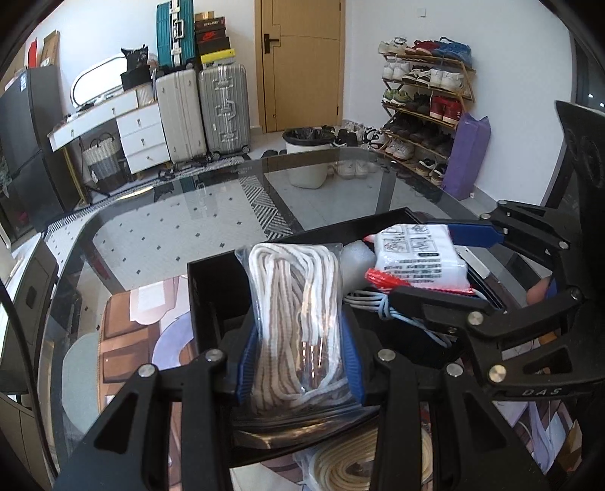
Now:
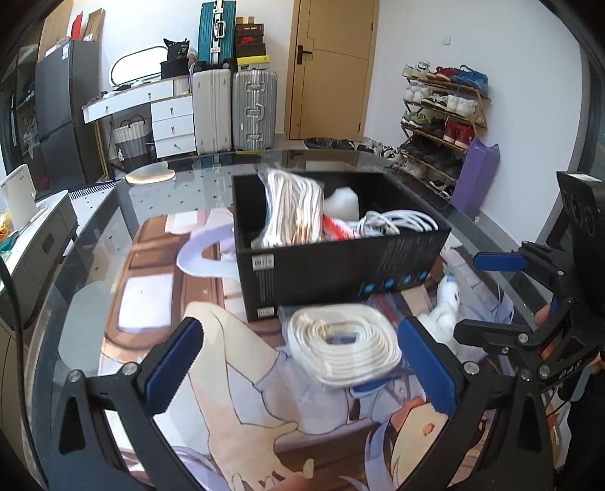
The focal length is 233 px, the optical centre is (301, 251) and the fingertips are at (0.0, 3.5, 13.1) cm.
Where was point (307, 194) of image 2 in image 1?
[316, 278]
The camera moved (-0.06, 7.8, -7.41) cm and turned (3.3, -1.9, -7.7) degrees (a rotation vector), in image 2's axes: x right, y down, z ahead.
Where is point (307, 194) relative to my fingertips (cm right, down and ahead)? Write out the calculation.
Match in image 1: (316, 278)
Lens distortion: small
Without the rotation = (316, 278) rotated by (-3.3, 1.9, 7.7) degrees = (319, 294)
Shift in y = 294 - 194 = 100 px
Pixels from centre = 294 - 251 = 43 px
Depth = (focal length × move down - pixels from centre × move ahead) / shift = (233 × 7.8 - 43 × (-7.41)) / 100 = (1817.4 - (-318.63)) / 100 = 2136.03 / 100 = 21.4 cm
Right of the camera = (x - centre x) × depth / focal length = (307 - 301) × 21.4 / 233 = 0.6 cm
Down from the camera = (y - centre y) × depth / focal length = (194 - 251) × 21.4 / 233 = -5.2 cm
From the fingertips = (right, down, depth) - fingertips = (0.6, -5.2, 21.4) - (0.0, 3.5, 13.1) = (0.6, -8.7, 8.3) cm
Between the fingers? no
